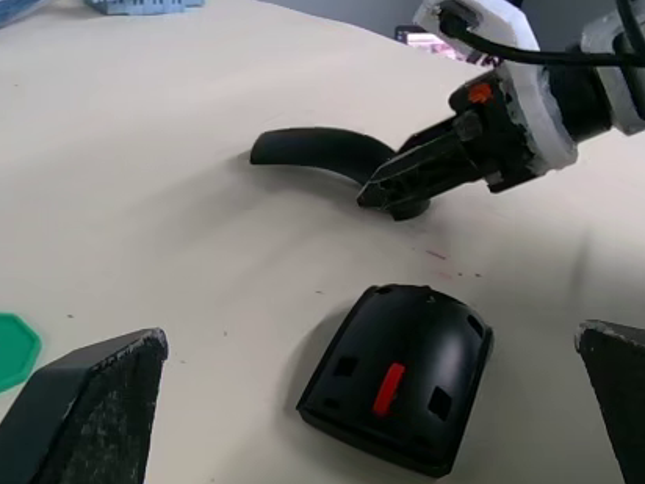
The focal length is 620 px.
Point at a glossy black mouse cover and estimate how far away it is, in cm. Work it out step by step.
Pixel: (393, 387)
Edge pixels: (333, 342), (472, 401)
Span in pixels = √((472 − 333)² + (401 − 342)²) = 151 px
Actual span ≈ 5.9 cm
Depth = focal length × actual span / span in pixels = 620 × 5.9 / 151 = 24.2 cm
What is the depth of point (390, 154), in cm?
37.0
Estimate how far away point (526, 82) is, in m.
0.29
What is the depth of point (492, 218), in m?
0.40
